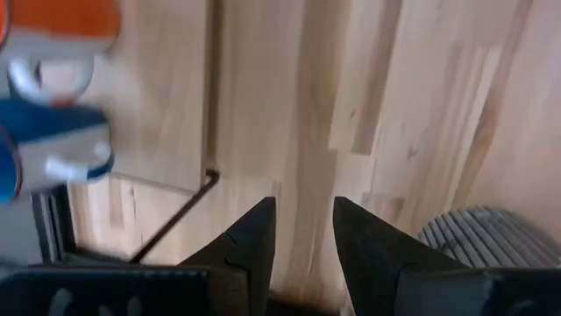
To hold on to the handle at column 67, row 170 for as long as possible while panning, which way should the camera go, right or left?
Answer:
Left.
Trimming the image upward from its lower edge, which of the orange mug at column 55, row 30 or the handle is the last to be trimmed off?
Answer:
The orange mug.
